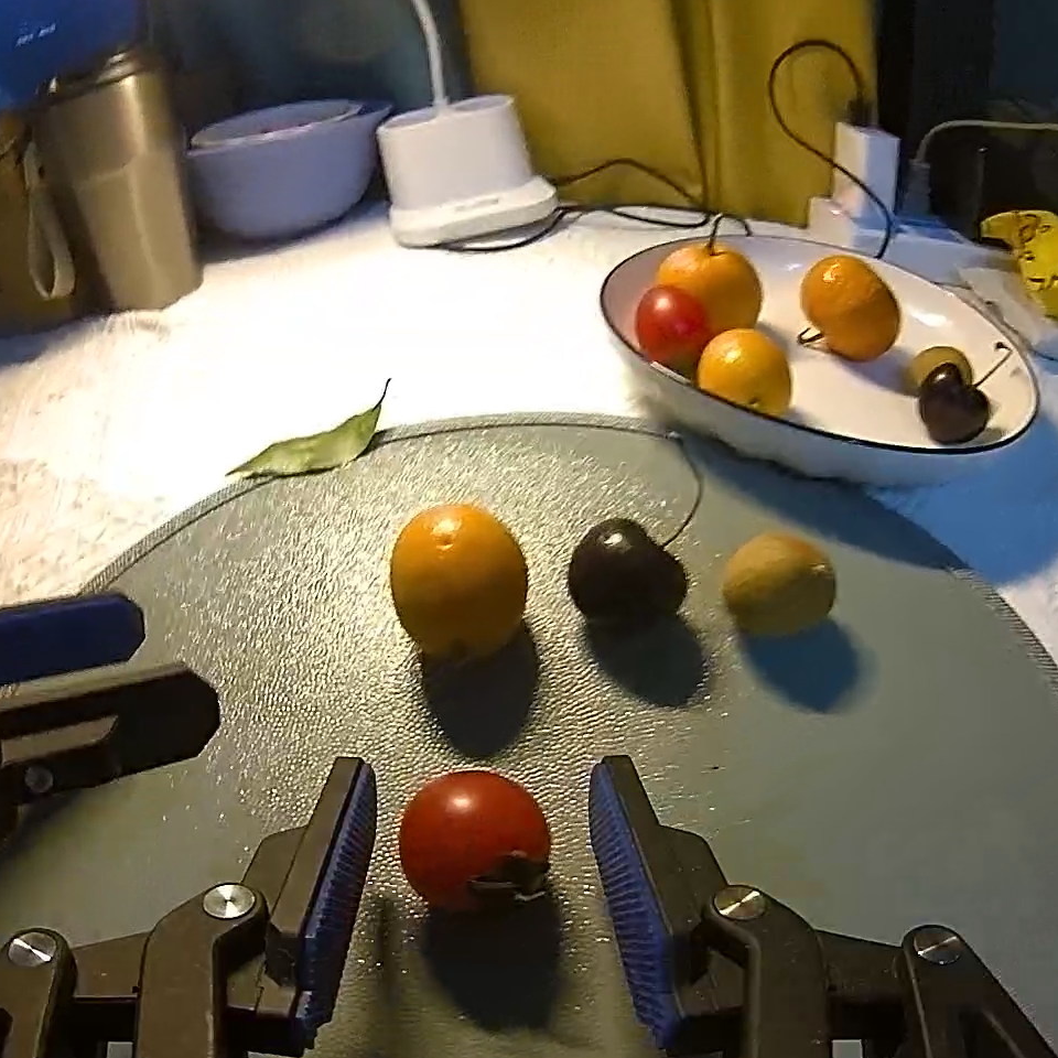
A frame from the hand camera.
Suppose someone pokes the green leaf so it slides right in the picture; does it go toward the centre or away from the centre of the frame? toward the centre
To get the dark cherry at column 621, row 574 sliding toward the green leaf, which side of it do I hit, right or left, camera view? right
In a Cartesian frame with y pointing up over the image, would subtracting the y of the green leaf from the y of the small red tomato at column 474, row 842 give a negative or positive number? negative
